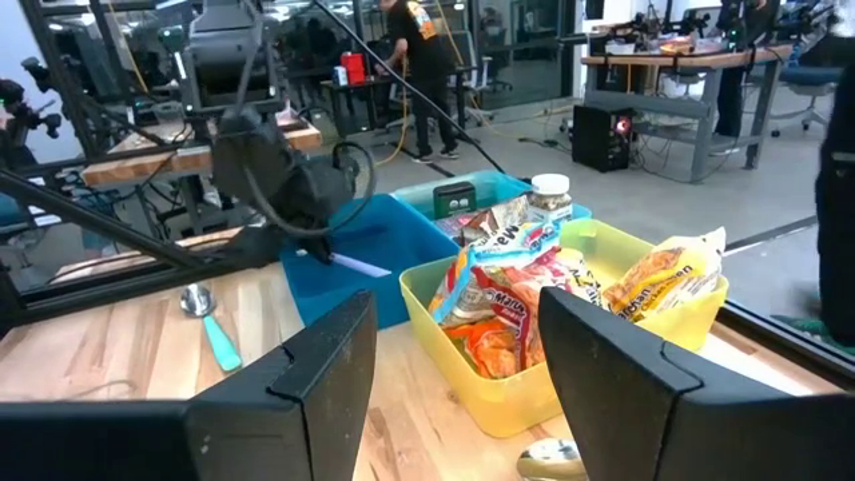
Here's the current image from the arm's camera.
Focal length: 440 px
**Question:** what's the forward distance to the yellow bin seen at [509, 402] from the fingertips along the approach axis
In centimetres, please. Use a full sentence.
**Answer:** Counting only the direction the gripper points, the yellow bin seen at [509, 402] is ahead of the jaw tips by 15.6 centimetres.

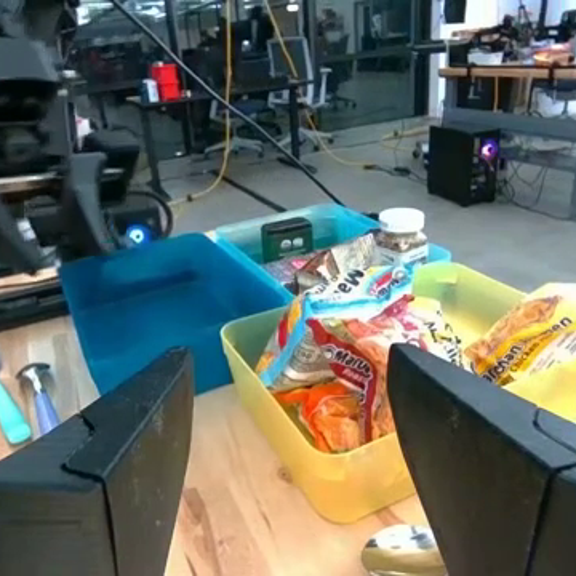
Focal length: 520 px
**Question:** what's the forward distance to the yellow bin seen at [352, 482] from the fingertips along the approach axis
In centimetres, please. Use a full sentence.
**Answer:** Counting only the direction the gripper points, the yellow bin seen at [352, 482] is ahead of the jaw tips by 15.6 centimetres.

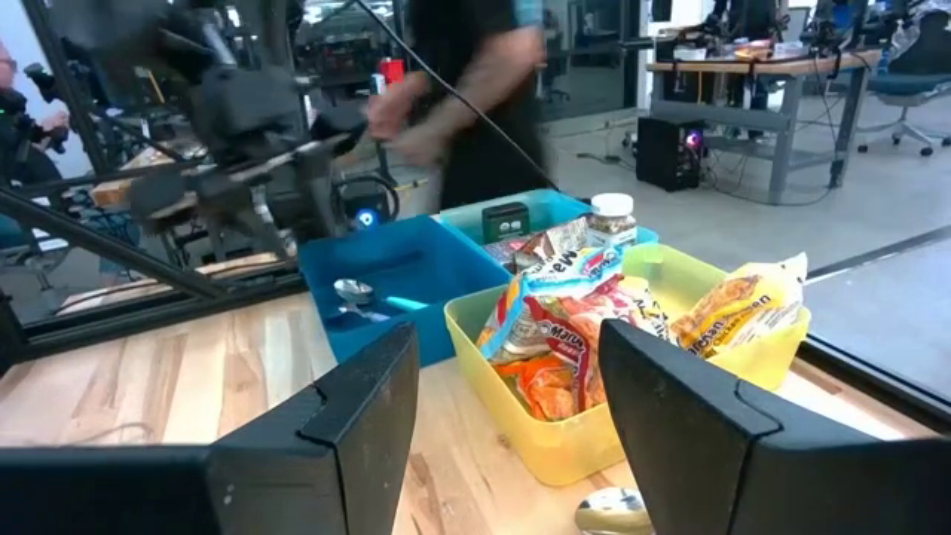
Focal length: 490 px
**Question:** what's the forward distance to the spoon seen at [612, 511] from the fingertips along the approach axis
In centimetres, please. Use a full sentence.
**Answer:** Counting only the direction the gripper points, the spoon seen at [612, 511] is ahead of the jaw tips by 12.3 centimetres.

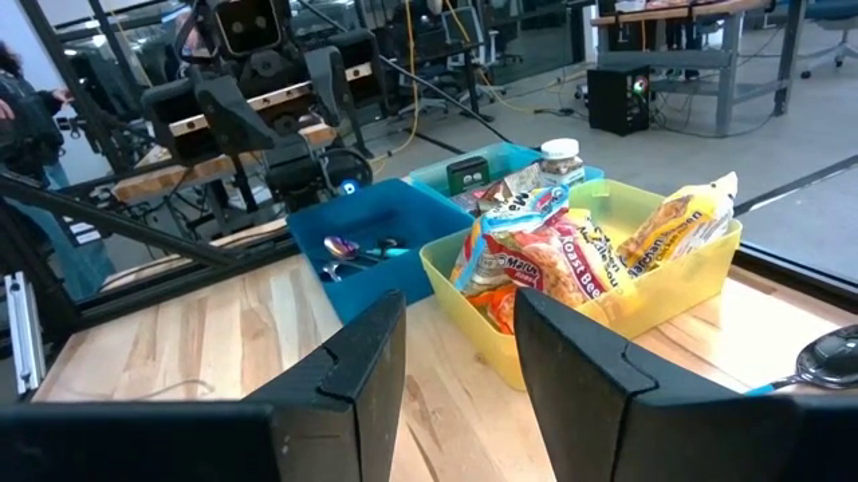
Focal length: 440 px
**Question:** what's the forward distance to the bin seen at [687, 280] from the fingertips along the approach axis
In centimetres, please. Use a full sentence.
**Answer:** Counting only the direction the gripper points, the bin seen at [687, 280] is ahead of the jaw tips by 23.9 centimetres.

